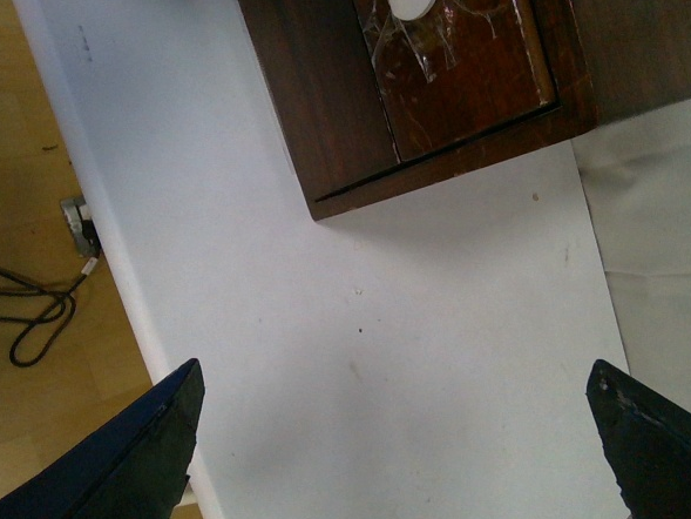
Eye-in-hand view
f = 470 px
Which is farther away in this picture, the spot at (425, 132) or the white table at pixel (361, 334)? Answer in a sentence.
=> Of the two, the spot at (425, 132) and the white table at pixel (361, 334), the farther is the white table at pixel (361, 334).
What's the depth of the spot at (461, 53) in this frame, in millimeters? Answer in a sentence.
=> The spot at (461, 53) has a depth from the camera of 183 mm.
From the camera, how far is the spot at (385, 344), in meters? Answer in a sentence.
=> The spot at (385, 344) has a depth from the camera of 0.363 m.
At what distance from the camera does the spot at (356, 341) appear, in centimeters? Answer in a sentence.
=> The spot at (356, 341) appears at a camera distance of 34.8 cm.
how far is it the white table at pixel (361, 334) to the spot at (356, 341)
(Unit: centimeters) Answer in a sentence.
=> As the crow flies, the white table at pixel (361, 334) to the spot at (356, 341) is 0.7 cm.
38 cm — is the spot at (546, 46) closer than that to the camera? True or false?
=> true
